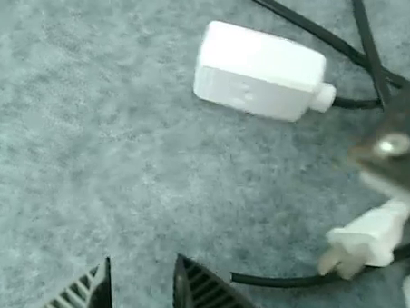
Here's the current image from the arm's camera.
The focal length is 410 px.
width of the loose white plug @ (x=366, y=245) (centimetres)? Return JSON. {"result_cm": 2}
